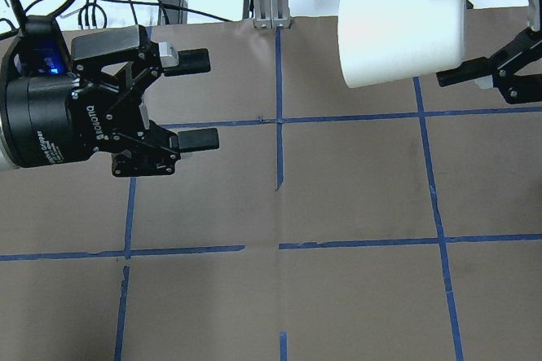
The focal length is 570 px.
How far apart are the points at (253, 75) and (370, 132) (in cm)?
24.4
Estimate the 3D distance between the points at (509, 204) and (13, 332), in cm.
78.5
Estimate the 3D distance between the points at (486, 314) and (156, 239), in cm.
51.2
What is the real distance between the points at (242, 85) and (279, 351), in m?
0.494
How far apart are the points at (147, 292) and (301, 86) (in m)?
0.452
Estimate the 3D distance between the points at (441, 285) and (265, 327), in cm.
26.8
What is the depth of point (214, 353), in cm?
82.4
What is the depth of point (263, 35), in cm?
105.2
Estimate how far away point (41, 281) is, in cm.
88.0
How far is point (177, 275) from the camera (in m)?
0.872
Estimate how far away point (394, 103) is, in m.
0.986
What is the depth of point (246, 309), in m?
0.843
